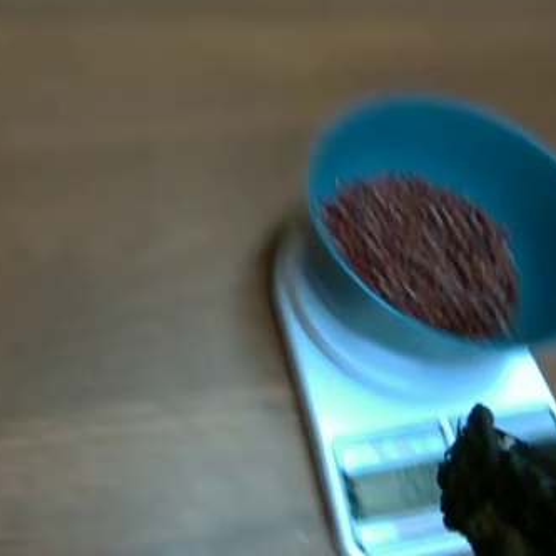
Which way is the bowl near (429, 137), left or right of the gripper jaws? right
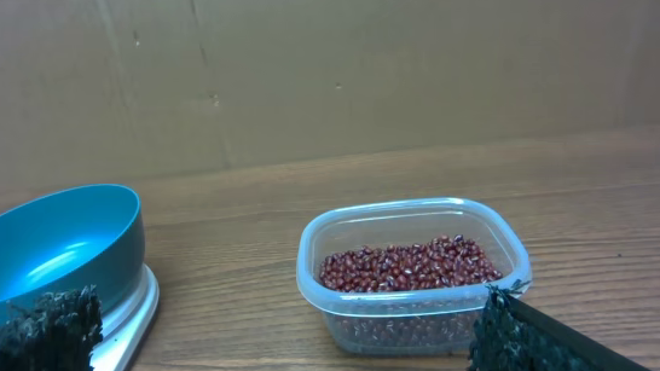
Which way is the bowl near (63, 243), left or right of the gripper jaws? left
